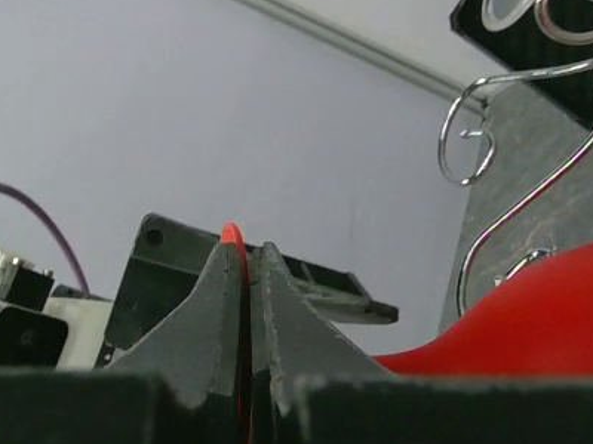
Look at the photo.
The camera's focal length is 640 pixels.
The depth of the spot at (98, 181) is 0.93 metres.
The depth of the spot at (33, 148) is 0.91 metres.
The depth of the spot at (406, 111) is 1.13 metres.
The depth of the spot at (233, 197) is 0.99 metres.
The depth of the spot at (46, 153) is 0.91 metres.
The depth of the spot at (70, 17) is 0.96 metres.
